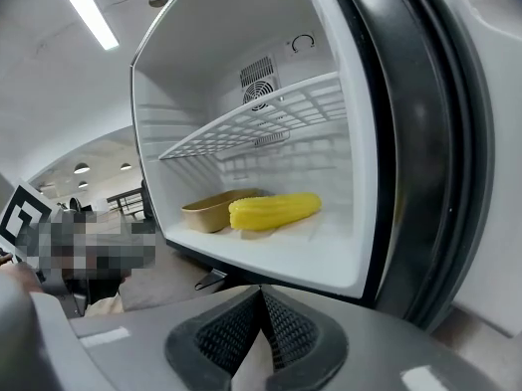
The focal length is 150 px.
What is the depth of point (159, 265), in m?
0.299
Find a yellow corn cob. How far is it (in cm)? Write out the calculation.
Pixel: (256, 214)
Opposite edges: (274, 196), (277, 226)
Size in pixels = √((277 − 274)² + (226 − 196)²) = 30 px
Physical size ≈ 4.6 cm
Depth = focal length × physical size / size in pixels = 150 × 4.6 / 30 = 23.0 cm
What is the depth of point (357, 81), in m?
0.063
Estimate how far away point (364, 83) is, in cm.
6.1
